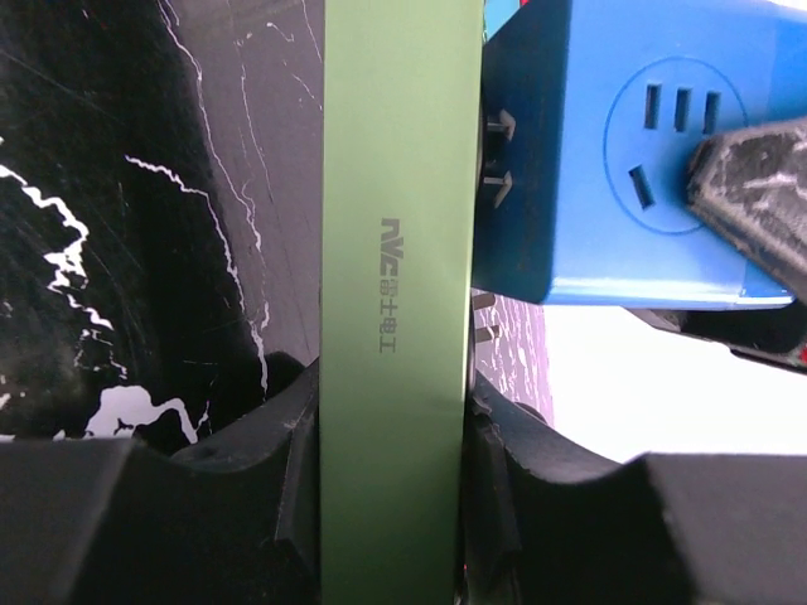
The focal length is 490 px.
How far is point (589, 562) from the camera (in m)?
0.051
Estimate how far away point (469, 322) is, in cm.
10.3
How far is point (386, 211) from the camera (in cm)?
8.9
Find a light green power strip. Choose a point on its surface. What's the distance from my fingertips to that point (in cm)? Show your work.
Where the fingertips would meet: at (399, 371), depth ≈ 14.9 cm
Light green power strip: at (401, 59), depth ≈ 8.5 cm
Forward = object depth − fingertip depth = 8.5 − 14.9 = -6.4 cm
Right of the fingertips ≈ 0.1 cm
Down from the fingertips ≈ -6.2 cm
Total distance = √(forward² + right² + down²) = √((-6.4)² + 0.1² + (-6.2)²) = 8.9 cm
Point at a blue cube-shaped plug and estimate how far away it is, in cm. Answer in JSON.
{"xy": [612, 88], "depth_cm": 8.6}
